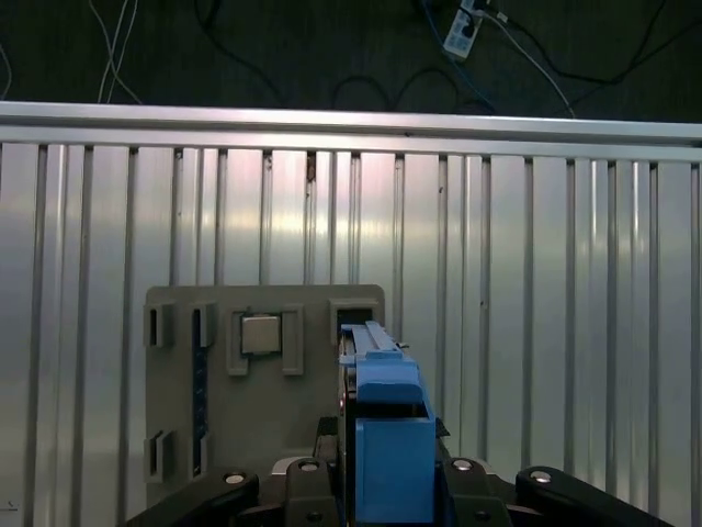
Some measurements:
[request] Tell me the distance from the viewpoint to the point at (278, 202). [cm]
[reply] About 39.1 cm.
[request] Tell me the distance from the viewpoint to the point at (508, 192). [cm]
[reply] About 39.8 cm.
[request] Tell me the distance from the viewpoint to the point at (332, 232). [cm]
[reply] About 39.2 cm.
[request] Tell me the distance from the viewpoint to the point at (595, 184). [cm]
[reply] About 40.1 cm.
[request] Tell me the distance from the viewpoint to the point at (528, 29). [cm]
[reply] About 126.8 cm.
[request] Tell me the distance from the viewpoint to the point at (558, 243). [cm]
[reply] About 39.7 cm.
